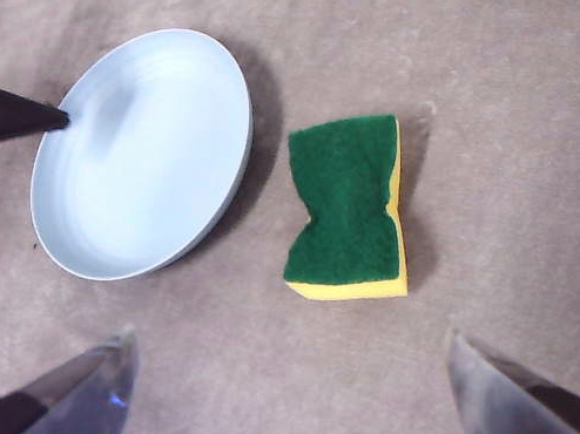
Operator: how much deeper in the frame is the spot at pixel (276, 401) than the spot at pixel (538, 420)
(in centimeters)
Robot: By about 22.7 centimeters.
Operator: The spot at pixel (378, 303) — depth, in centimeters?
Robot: About 30.6 centimeters from the camera.
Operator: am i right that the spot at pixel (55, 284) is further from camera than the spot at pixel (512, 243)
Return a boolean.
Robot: True
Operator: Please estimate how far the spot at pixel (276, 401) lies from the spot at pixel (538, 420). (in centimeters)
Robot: Around 24.4 centimeters, point to point.
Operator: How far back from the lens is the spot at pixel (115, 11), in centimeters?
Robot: 50.6 centimeters.
